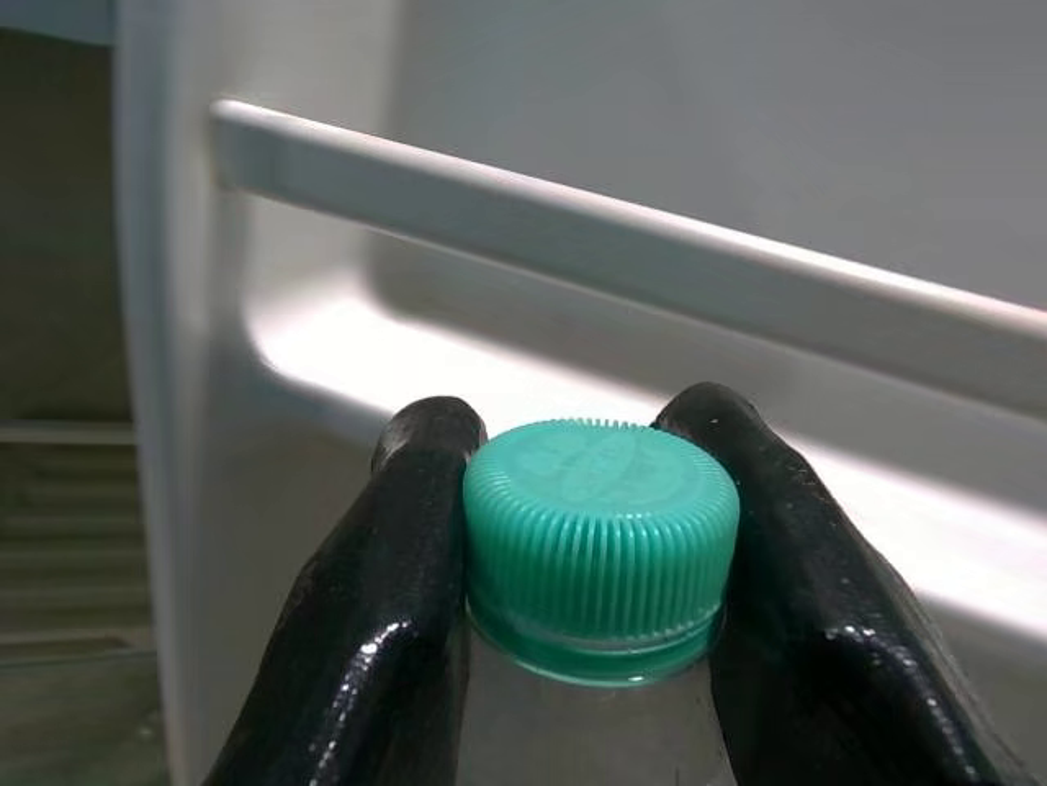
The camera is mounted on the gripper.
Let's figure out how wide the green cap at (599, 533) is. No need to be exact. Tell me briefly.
The green cap at (599, 533) is roughly 3 centimeters across.
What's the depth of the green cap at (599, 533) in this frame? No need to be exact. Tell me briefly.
The green cap at (599, 533) is at a depth of 6 centimeters.
